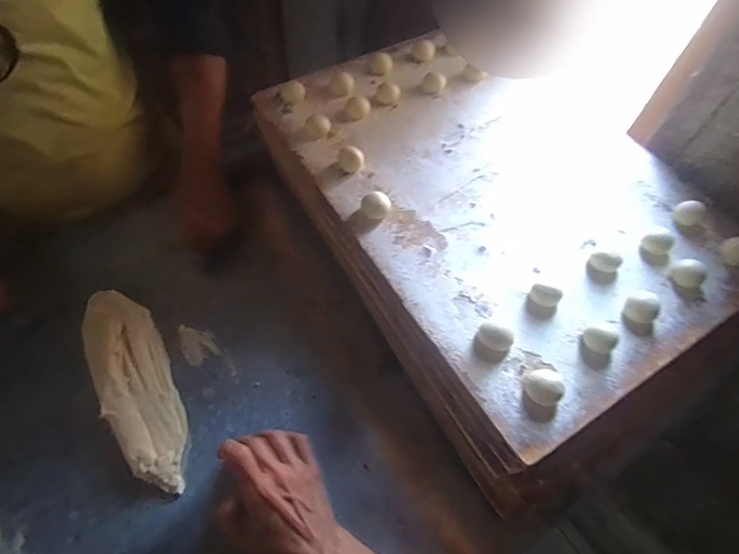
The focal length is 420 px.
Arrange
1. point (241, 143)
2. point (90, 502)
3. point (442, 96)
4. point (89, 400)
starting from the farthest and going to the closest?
point (241, 143), point (442, 96), point (89, 400), point (90, 502)

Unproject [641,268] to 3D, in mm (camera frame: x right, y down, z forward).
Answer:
(305, -10, 478)

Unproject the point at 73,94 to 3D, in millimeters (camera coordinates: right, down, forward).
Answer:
(-372, -229, 525)

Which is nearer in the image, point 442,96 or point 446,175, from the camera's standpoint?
point 446,175

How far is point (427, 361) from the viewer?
1.452 feet

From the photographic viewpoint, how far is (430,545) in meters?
0.415

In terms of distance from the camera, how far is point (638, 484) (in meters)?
0.938

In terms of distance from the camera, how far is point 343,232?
1.682 feet

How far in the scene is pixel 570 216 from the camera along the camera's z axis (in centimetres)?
52.0

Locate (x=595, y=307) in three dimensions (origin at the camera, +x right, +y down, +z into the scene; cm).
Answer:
(24.1, 3.2, 45.2)

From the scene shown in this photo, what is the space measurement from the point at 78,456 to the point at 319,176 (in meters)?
0.419

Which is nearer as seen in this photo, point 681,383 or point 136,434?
point 136,434

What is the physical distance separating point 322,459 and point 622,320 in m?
0.350

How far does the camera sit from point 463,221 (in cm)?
51.3

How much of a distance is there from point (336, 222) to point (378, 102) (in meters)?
0.216

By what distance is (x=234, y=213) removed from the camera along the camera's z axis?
61.8 centimetres

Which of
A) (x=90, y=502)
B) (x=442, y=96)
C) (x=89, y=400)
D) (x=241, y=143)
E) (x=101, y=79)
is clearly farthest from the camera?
(x=241, y=143)

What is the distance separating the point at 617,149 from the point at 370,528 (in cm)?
57.7

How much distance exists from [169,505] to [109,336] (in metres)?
0.202

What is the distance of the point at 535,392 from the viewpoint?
0.390m

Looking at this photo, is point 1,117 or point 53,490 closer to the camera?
point 53,490

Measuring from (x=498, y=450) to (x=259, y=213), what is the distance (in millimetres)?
455

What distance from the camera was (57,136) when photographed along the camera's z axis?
1.757ft
